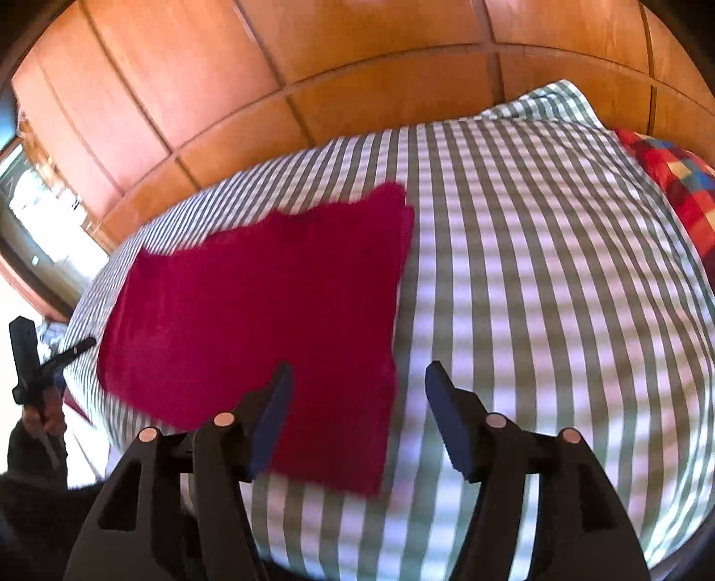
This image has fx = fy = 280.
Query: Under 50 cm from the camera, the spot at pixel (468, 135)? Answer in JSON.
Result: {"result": true}
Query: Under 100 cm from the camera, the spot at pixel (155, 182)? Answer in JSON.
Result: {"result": true}
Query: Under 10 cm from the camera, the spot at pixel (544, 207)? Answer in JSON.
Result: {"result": false}
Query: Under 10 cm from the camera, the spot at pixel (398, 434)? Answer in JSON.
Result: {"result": false}
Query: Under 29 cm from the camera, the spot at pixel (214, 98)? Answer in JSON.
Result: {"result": false}
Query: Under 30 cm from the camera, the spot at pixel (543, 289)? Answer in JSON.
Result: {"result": true}
